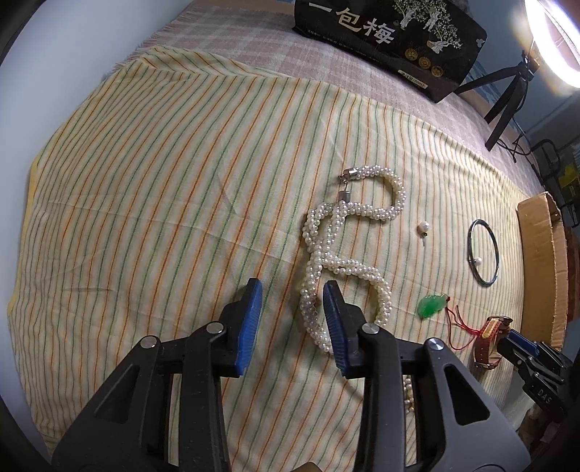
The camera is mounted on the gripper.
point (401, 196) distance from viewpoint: 0.16 meters.
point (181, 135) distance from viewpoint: 0.14 meters.
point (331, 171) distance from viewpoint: 0.15 meters.
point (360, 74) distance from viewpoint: 0.20 meters.
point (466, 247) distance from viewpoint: 0.17 meters.
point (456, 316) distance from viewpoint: 0.15 meters.
